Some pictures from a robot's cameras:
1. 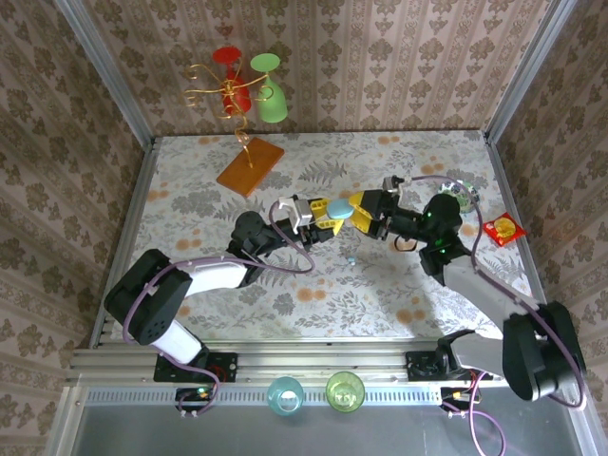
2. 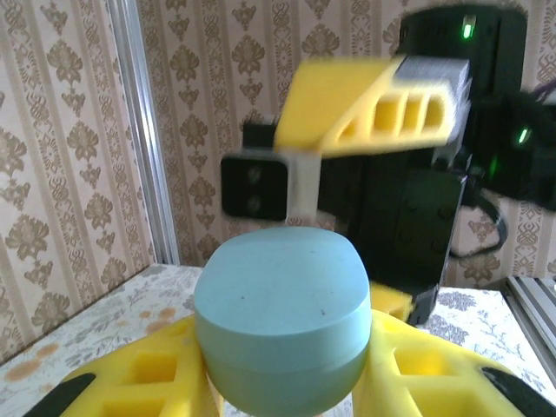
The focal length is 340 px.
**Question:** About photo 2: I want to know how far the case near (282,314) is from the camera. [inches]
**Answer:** ~2.5 in

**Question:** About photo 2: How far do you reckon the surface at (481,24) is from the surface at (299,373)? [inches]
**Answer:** ~8.3 in

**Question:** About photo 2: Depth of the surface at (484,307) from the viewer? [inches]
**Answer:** ~20.9 in

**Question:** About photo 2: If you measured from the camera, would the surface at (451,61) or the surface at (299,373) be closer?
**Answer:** The surface at (299,373)

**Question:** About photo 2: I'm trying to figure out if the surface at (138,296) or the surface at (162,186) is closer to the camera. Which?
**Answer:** The surface at (138,296)

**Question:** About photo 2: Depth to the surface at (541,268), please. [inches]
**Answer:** ~23.3 in

